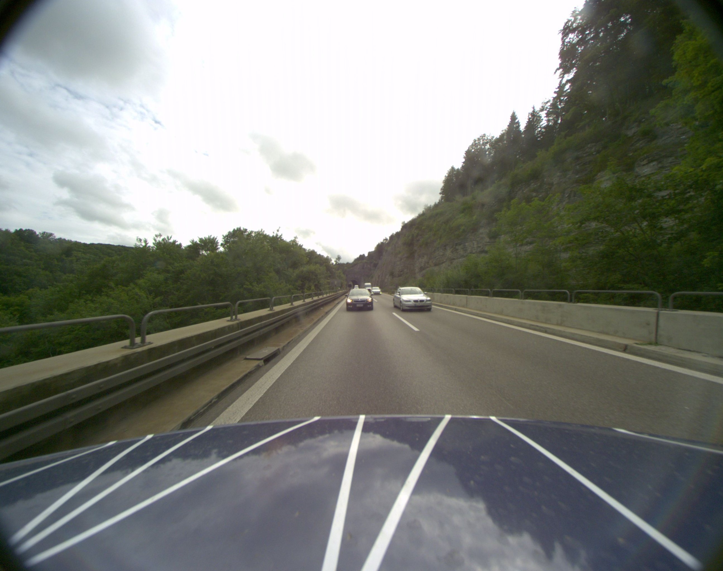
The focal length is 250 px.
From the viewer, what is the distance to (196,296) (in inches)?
1162

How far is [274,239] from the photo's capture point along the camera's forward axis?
168 ft

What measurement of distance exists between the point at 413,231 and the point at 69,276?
73.3 m

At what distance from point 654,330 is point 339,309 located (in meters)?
15.7

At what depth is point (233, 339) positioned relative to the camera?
5125mm

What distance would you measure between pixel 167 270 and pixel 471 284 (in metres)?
41.3

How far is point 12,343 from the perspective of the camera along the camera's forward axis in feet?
75.7

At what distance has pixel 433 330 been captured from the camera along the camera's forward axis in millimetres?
9204

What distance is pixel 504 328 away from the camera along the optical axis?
30.4ft

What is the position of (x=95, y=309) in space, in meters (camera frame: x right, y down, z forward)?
(-27.85, 2.20, 26.45)

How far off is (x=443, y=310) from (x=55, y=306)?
4392 cm

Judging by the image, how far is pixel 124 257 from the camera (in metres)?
36.4

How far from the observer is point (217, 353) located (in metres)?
4.22

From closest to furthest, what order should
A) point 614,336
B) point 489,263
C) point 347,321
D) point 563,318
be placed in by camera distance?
point 614,336
point 563,318
point 347,321
point 489,263

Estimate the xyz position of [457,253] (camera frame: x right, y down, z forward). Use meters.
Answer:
(20.43, -7.61, 54.57)

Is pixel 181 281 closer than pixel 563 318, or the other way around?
pixel 563 318

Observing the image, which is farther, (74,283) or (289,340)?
(74,283)

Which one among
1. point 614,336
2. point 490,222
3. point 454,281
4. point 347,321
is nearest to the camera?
point 614,336

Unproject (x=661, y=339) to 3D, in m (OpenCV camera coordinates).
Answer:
(6.19, 1.07, 5.27)

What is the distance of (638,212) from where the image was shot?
12052 millimetres

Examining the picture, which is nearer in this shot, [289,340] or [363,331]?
[289,340]

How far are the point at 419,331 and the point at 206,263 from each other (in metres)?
29.4

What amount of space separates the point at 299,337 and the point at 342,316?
6.54m
